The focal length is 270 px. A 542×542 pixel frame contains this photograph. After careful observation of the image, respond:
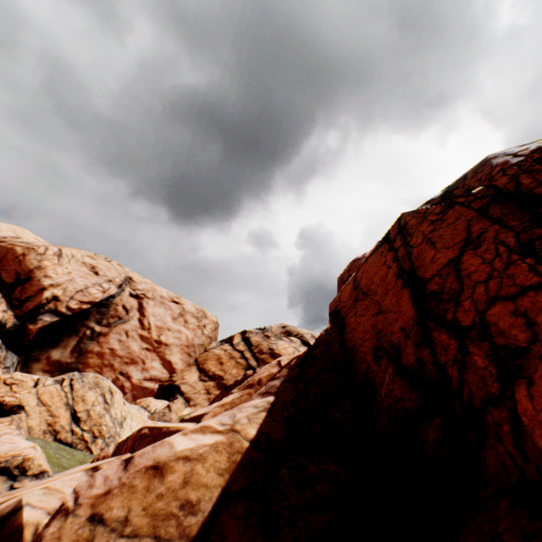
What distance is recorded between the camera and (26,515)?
767 centimetres

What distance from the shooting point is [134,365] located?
3206 centimetres

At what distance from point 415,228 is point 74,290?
33.7 meters

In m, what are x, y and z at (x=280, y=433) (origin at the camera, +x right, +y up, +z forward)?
(0.30, -5.02, 8.38)

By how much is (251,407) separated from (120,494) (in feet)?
13.0

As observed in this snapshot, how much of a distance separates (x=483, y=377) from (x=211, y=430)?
7.16 metres

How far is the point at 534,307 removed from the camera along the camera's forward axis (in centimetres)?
594

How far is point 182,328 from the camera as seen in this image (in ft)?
125

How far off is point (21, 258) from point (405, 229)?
3495 cm

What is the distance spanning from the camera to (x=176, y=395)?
1226 inches

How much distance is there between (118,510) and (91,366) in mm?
29496

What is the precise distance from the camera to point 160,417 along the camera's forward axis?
2536 centimetres

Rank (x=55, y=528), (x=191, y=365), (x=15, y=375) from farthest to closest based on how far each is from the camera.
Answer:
(x=191, y=365), (x=15, y=375), (x=55, y=528)

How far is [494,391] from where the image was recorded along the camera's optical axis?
5.95 metres

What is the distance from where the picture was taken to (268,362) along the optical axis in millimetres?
34406

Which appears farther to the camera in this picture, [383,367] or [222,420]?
[383,367]

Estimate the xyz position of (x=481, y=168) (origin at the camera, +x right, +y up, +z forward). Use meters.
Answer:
(8.98, 4.35, 11.56)

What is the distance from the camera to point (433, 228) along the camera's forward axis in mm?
10258

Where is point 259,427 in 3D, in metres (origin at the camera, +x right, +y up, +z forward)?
(-0.35, -4.77, 8.27)

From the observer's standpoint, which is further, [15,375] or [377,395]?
[15,375]

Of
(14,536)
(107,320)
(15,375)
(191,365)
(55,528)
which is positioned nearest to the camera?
(55,528)

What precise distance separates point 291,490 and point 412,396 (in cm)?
437
